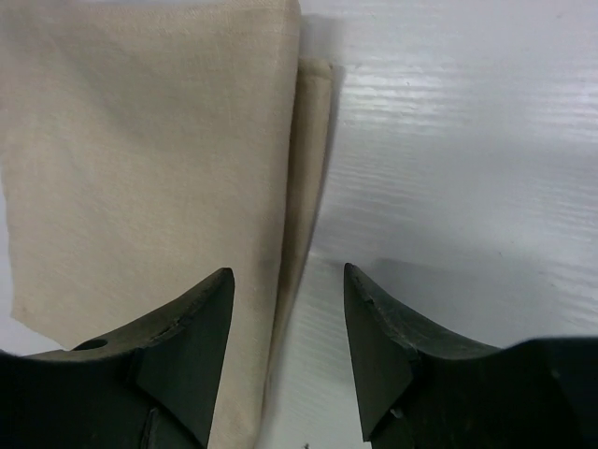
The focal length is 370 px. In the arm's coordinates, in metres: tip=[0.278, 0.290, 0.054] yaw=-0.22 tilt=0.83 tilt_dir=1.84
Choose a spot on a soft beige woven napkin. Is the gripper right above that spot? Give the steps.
Soft beige woven napkin: at (146, 114)
Spot straight below the gripper: (317, 259)
Error right in the picture ≈ -0.101 m
Error up in the picture ≈ 0.073 m
Picture right, in the arm's axes = (cos(yaw), sin(yaw)) = (cos(-0.22), sin(-0.22)) = (0.976, -0.218)
Picture up, in the arm's axes = (-sin(yaw), cos(yaw)) = (0.218, 0.976)
Move = error right × picture right + error up × picture up = -0.101 × (0.976, -0.218) + 0.073 × (0.218, 0.976) = (-0.083, 0.093) m
New position = tip + move = (0.278, 0.290) + (-0.083, 0.093) = (0.195, 0.383) m
Length of the move = √((-0.083)² + 0.093²) = 0.125 m
Lined up (within 0.02 m)? 0.125 ≥ 0.02, so no
